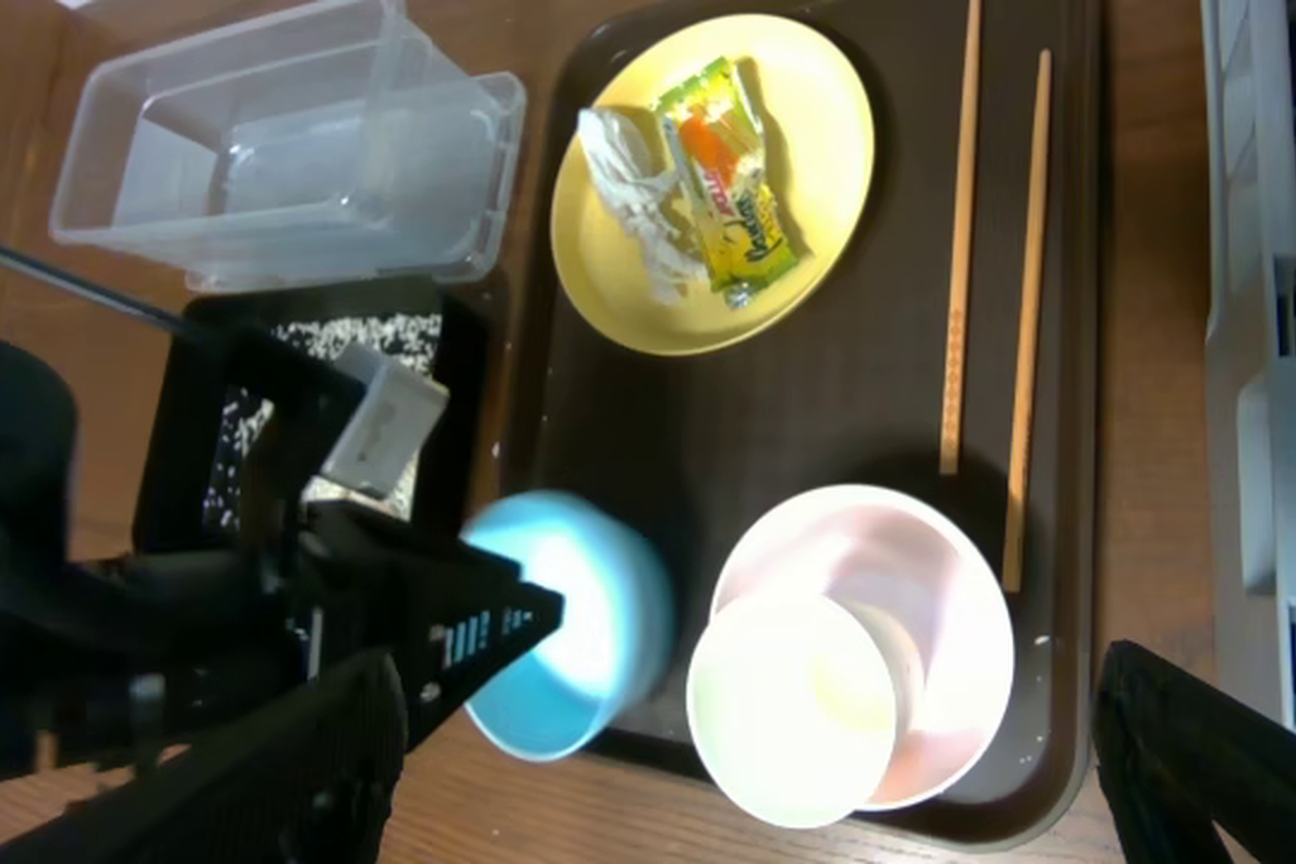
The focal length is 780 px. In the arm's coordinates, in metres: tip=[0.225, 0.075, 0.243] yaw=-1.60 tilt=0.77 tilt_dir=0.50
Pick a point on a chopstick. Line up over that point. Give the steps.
Chopstick: pixel (1045, 61)
Spot straight below the gripper: (991, 642)
Offset right in the picture ≈ 0.035 m
Offset up in the picture ≈ 0.248 m
Picture right, in the arm's axes = (cos(yaw), sin(yaw)) = (cos(-1.60), sin(-1.60)) = (-0.029, -1.000)
Picture up, in the arm's axes = (-sin(yaw), cos(yaw)) = (1.000, -0.029)
Move = offset right × picture right + offset up × picture up = 0.035 × (-0.029, -1.000) + 0.248 × (1.000, -0.029) = (0.247, -0.042) m
New position = tip + move = (0.225, 0.075) + (0.247, -0.042) = (0.472, 0.033) m
Length of the move = √(0.247² + (-0.042)²) = 0.251 m
Lined up to begin with (within 0.02 m)? 0.251 ≥ 0.02, so no
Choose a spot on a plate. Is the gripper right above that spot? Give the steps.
Plate: pixel (805, 87)
Spot straight below the gripper: (991, 642)
Offset right in the picture ≈ -0.077 m
Offset up in the picture ≈ 0.266 m
Picture right, in the arm's axes = (cos(yaw), sin(yaw)) = (cos(-1.60), sin(-1.60)) = (-0.029, -1.000)
Picture up, in the arm's axes = (-sin(yaw), cos(yaw)) = (1.000, -0.029)
Move = offset right × picture right + offset up × picture up = -0.077 × (-0.029, -1.000) + 0.266 × (1.000, -0.029) = (0.268, 0.069) m
New position = tip + move = (0.225, 0.075) + (0.268, 0.069) = (0.493, 0.144) m
Length of the move = √(0.268² + 0.069²) = 0.277 m
Lined up (within 0.02 m)? 0.277 ≥ 0.02, so no
